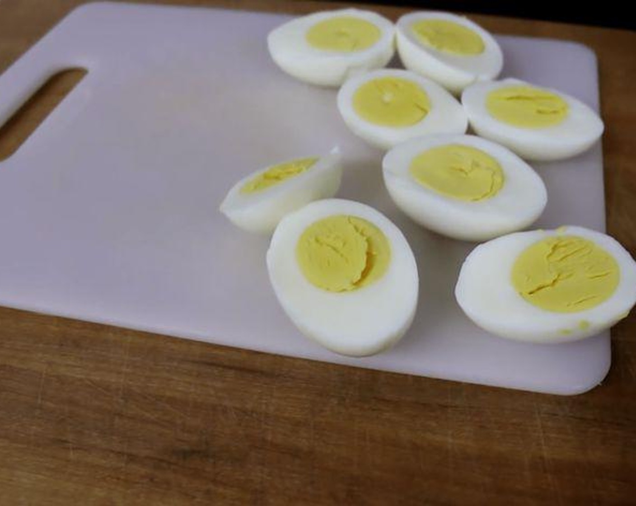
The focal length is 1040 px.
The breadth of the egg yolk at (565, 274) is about 3.1 cm.
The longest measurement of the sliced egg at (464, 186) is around 5.3 cm.
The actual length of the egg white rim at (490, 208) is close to 5.4 cm.
